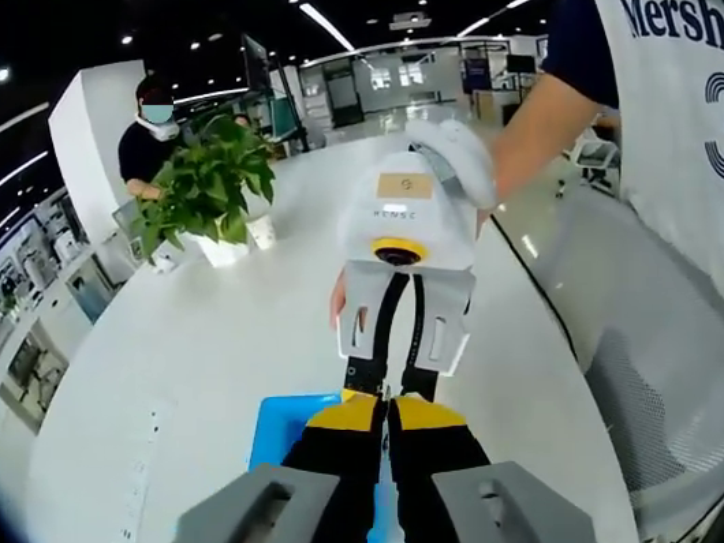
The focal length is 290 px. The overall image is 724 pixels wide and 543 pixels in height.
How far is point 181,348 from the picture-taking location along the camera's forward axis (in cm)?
45.4

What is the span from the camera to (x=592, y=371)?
0.826 ft

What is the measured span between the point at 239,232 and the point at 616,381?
688 mm

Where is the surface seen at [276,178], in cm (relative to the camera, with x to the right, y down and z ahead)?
(-42.4, -45.5, 132.2)

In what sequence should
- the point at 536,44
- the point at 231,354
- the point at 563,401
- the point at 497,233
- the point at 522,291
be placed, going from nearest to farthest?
the point at 563,401 < the point at 522,291 < the point at 231,354 < the point at 497,233 < the point at 536,44

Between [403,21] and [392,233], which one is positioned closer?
[392,233]

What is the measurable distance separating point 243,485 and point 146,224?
0.659 m

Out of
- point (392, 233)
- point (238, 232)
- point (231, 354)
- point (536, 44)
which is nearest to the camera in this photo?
point (392, 233)

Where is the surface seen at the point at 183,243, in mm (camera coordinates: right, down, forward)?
(-665, -101, 924)

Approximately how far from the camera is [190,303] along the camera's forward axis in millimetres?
573

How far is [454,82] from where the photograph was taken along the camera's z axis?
188.66 inches

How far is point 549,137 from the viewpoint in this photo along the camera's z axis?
7.88 inches

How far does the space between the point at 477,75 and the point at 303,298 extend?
618.3 centimetres

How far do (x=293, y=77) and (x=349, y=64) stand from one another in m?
1.258

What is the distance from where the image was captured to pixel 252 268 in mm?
630

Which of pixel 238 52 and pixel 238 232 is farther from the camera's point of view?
pixel 238 52

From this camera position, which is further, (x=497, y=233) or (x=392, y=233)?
(x=497, y=233)

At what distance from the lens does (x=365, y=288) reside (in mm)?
187

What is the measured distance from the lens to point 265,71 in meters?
1.463

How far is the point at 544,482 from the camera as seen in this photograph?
173 mm

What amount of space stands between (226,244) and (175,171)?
0.718 feet

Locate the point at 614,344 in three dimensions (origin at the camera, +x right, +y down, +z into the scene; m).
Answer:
(0.298, 0.090, 0.238)

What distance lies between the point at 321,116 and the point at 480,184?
21.393 feet
